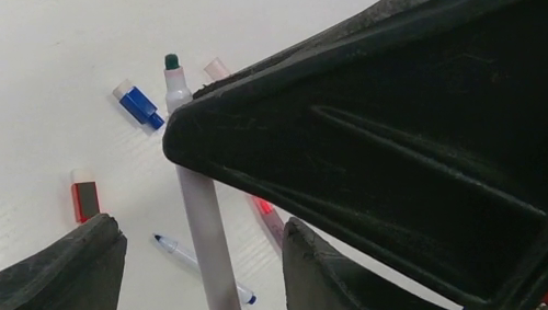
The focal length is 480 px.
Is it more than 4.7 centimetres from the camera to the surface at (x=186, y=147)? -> Yes
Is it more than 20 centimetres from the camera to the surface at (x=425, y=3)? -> No
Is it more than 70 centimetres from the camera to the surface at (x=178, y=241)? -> No
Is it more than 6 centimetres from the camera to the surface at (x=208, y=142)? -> Yes
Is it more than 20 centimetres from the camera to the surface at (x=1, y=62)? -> Yes
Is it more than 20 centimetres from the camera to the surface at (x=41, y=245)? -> Yes
